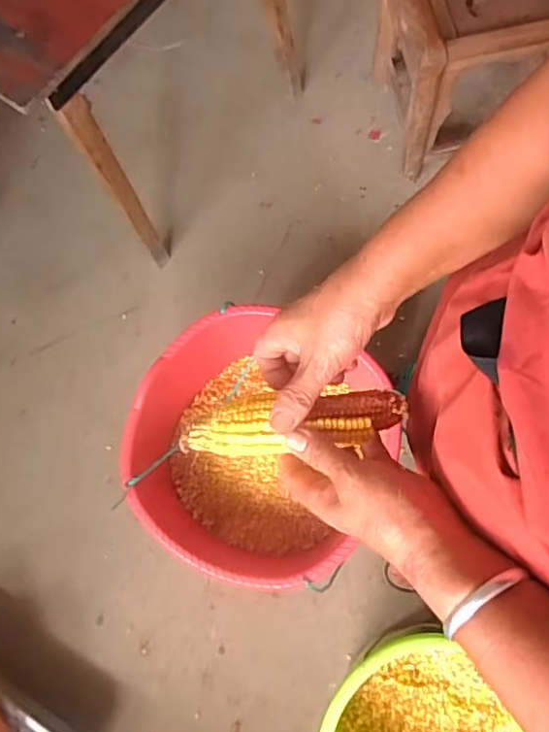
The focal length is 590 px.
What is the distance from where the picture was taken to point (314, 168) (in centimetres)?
149.2

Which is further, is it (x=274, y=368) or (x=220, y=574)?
(x=220, y=574)

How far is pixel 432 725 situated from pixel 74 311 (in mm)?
1137

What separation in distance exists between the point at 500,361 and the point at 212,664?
116.8cm

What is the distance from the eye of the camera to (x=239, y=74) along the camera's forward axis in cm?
162.0

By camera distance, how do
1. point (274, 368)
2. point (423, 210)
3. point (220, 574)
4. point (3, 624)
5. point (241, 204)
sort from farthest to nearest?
point (241, 204)
point (3, 624)
point (220, 574)
point (274, 368)
point (423, 210)

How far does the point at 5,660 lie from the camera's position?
1.259 meters

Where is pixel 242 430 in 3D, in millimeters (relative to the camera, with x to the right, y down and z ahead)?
(-20, 43, 435)

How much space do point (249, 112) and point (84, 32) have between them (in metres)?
0.715

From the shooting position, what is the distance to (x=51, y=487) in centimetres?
138.9

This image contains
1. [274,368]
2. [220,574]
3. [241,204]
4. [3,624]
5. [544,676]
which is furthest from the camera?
[241,204]

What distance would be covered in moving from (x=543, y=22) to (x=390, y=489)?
3.563ft

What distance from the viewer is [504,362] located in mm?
284

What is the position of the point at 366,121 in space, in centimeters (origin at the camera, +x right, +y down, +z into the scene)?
(24.7, -65.0, 148.7)

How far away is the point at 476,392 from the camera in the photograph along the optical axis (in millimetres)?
333

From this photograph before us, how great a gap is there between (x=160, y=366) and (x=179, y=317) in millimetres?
373

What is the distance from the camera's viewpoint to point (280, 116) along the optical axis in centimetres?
150.7

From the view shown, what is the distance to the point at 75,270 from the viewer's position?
144.5 cm

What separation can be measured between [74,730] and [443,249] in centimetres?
126.1

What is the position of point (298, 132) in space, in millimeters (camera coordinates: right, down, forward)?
(69, -622, 1502)

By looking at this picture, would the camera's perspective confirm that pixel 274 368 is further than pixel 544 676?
Yes

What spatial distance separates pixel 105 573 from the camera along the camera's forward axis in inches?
51.36

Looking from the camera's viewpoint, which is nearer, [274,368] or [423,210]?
[423,210]
